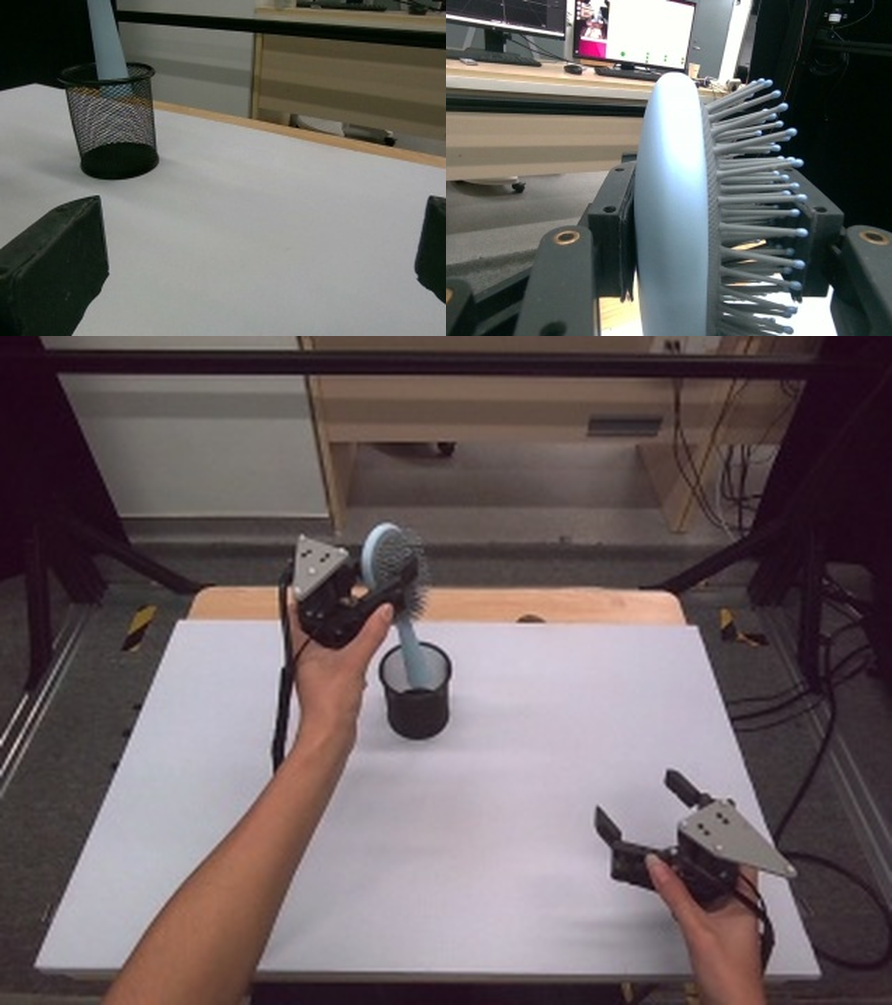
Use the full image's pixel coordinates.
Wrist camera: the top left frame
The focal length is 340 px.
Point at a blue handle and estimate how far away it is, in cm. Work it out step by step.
Position in the image: (104, 39)
Opposite edges: (92, 42), (119, 38)
Apparent size = √((119 - 92)² + (42 - 38)²) = 27 px
Real size ≈ 2.6 cm
Depth = focal length × real size / apparent size = 340 × 2.6 / 27 = 32.7 cm
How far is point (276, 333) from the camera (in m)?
0.19
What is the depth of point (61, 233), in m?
0.07
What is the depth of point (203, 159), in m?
0.39
